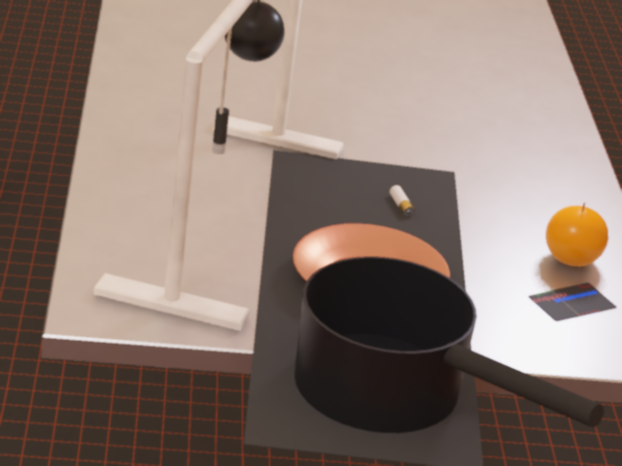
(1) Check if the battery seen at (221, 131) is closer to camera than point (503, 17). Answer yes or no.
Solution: Yes
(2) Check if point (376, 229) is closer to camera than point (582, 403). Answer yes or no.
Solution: No
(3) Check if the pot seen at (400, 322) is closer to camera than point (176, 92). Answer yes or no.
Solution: Yes
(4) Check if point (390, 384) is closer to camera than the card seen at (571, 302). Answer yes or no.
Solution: Yes
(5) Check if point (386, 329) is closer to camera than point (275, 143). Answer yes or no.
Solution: Yes
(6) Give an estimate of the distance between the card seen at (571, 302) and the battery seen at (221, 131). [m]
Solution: Approx. 0.43 meters
